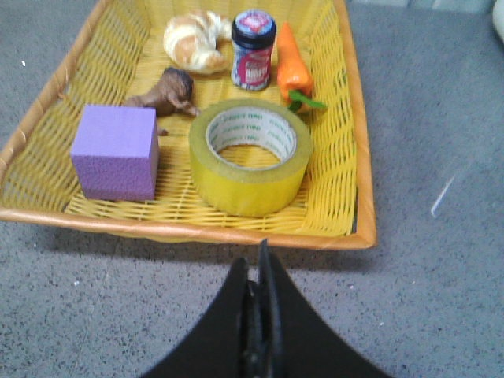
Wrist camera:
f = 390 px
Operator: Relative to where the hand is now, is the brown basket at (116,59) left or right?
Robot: Left
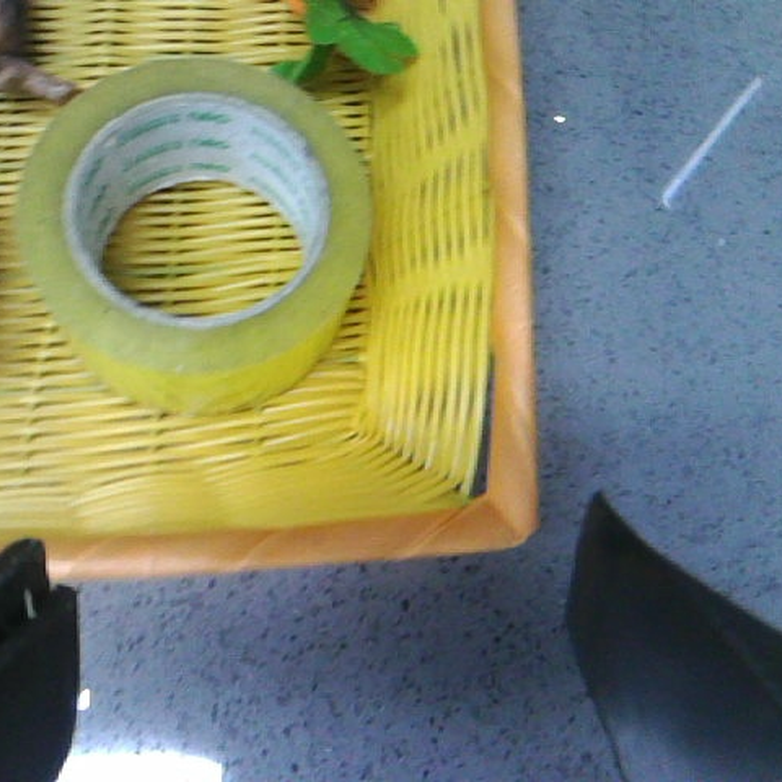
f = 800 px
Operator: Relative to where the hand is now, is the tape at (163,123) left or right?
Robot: Left
